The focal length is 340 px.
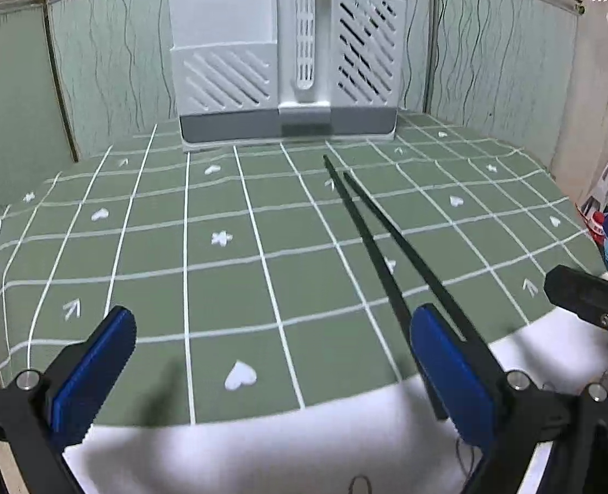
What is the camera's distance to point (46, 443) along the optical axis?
0.04m

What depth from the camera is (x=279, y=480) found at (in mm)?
110

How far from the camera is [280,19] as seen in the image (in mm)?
259

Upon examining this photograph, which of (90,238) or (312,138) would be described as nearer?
(90,238)

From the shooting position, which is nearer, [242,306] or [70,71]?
[242,306]

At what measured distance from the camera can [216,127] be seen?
0.31 metres

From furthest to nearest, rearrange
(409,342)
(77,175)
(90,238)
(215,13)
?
1. (77,175)
2. (215,13)
3. (90,238)
4. (409,342)

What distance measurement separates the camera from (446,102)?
640 millimetres

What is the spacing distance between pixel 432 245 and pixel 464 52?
0.59 metres

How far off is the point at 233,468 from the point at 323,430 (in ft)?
0.13

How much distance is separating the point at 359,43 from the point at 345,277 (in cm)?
23.4

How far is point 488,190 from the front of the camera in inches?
11.13

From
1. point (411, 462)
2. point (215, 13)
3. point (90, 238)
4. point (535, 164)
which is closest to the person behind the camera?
point (411, 462)

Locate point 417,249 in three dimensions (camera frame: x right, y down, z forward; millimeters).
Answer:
(76, 2, 215)

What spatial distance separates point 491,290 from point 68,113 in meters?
0.93

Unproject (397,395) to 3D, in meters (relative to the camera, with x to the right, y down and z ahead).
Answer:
(0.044, 0.069, 0.141)

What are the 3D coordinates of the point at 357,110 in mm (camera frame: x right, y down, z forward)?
(59, -142, 328)

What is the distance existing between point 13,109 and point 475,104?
103.4 cm

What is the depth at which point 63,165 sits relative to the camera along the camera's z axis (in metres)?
0.69

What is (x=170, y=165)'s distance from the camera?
11.84 inches

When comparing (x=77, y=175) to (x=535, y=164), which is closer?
(x=77, y=175)

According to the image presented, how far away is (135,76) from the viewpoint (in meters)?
0.61

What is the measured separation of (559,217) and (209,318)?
1.035 ft
